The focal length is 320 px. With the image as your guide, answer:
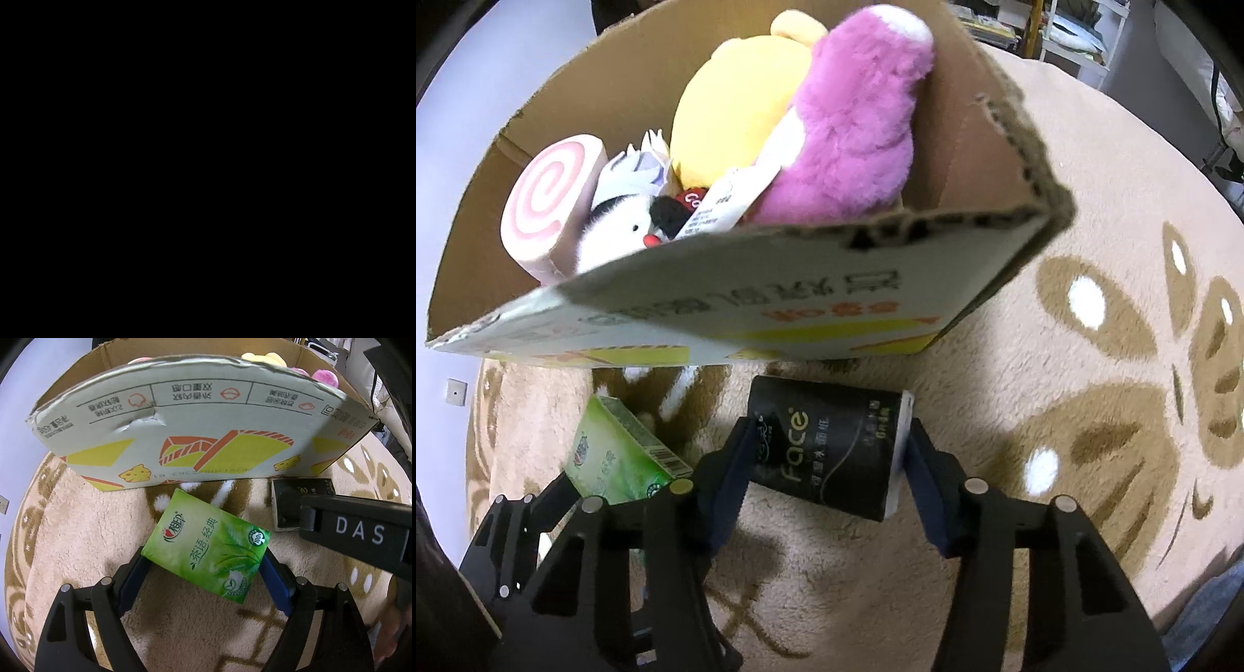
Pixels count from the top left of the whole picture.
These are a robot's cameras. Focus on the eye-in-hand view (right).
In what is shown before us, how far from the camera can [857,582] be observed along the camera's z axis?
0.376 feet

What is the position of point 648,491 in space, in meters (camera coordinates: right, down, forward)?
(-0.080, 0.065, 0.113)

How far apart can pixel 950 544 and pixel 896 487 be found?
0.135 feet

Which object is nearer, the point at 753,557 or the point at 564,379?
the point at 753,557

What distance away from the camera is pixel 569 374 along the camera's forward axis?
0.529 ft

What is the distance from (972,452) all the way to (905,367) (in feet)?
0.156

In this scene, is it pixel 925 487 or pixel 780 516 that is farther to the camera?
pixel 780 516

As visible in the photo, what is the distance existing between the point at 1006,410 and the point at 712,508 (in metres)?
0.119

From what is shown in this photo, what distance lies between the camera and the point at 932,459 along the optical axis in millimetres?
91

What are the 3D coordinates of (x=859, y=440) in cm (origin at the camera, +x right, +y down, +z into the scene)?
(1.0, 3.3, 10.6)

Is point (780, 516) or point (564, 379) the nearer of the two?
point (780, 516)

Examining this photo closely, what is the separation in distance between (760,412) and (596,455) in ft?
0.313

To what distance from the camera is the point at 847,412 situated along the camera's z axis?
4.32 inches

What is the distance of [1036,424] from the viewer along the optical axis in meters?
0.117

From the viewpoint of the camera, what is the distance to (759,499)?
5.13 inches

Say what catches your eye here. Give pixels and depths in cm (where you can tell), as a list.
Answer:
- purple plush (856,119)
- small white plush (618,228)
- pink swirl roll cushion (551,206)
- green pack (622,459): 11.9 cm
- yellow plush (741,98)
- black tissue pack (830,450): 10.9 cm

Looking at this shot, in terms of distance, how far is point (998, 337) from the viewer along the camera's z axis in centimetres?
12.7

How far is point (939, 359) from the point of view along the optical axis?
0.427 ft
